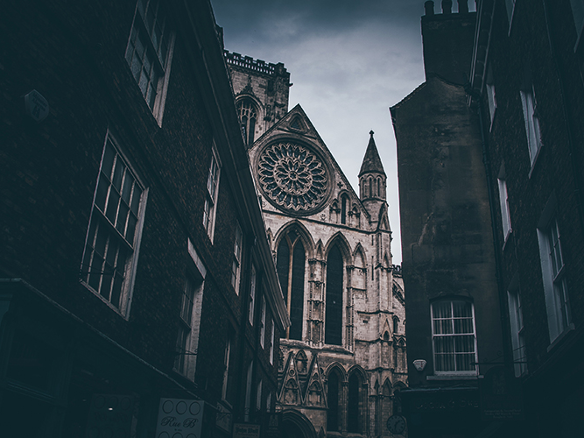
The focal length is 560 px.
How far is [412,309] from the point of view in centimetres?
1388

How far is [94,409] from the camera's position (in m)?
5.70

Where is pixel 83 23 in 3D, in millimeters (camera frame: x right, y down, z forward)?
(-2076, -1951, 5654)

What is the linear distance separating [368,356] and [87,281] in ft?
98.2

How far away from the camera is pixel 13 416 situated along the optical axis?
4.64 metres

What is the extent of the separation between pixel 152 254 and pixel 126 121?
6.32ft

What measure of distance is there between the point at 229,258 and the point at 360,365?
75.4 ft

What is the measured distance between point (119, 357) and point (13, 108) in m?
2.95

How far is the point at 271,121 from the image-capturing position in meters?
44.9

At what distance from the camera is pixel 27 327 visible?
4648 millimetres

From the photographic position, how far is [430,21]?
17.8 meters

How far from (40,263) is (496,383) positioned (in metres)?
6.89

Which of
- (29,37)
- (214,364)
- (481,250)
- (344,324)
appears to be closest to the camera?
(29,37)

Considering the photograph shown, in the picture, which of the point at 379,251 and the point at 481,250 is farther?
the point at 379,251

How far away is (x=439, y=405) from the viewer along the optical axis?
12320mm

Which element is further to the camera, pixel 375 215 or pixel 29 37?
pixel 375 215

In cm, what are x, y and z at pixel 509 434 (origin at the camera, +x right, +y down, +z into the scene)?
(383, 379, 983)

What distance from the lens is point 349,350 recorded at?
33835mm

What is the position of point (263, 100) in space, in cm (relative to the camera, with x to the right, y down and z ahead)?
(-228, -969, 4597)

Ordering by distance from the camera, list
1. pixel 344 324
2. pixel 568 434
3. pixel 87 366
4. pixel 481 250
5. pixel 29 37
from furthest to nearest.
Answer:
pixel 344 324
pixel 481 250
pixel 568 434
pixel 87 366
pixel 29 37

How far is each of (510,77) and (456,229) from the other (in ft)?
16.7

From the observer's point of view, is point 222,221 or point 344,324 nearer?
point 222,221

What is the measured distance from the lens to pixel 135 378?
6.91 m
